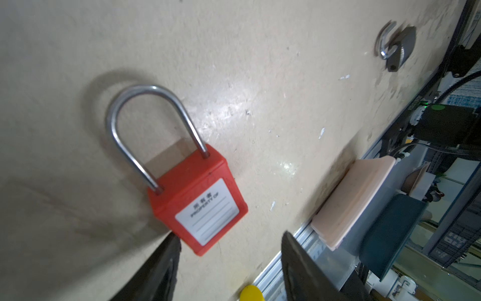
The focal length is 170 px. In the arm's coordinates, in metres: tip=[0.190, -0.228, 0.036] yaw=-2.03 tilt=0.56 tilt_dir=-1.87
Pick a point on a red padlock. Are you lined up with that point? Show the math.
Red padlock: at (200, 206)
Where the gripper would land: (223, 234)
Offset right in the picture ≈ -0.013 m
Offset up in the picture ≈ 0.026 m
Picture right, in the arm's axes = (cos(yaw), sin(yaw)) = (cos(-2.03), sin(-2.03)) = (-0.443, -0.896)
Picture up, in the arm's axes = (-sin(yaw), cos(yaw)) = (0.896, -0.443)
Move = offset right · picture right + offset up · picture up = -0.013 · (-0.443, -0.896) + 0.026 · (0.896, -0.443) = (0.029, 0.000) m
Target = tip + move = (0.190, -0.228) + (0.029, 0.000) = (0.219, -0.228) m
Length of the move = √(0.029² + 0.000²) = 0.029 m
Lined up (within 0.02 m)? 0.029 ≥ 0.02, so no
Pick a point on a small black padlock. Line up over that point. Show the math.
Small black padlock: at (398, 47)
Where the gripper would land: (223, 234)
Offset right in the picture ≈ 0.215 m
Offset up in the picture ≈ 0.105 m
Picture right, in the arm's axes = (cos(yaw), sin(yaw)) = (cos(-2.03), sin(-2.03)) = (-0.443, -0.896)
Picture up, in the arm's axes = (-sin(yaw), cos(yaw)) = (0.896, -0.443)
Move = offset right · picture right + offset up · picture up = 0.215 · (-0.443, -0.896) + 0.105 · (0.896, -0.443) = (-0.001, -0.239) m
Target = tip + move = (0.190, -0.228) + (-0.001, -0.239) = (0.189, -0.467) m
Length of the move = √((-0.001)² + (-0.239)²) = 0.239 m
Lined up already (within 0.02 m)? 0.239 ≥ 0.02, so no
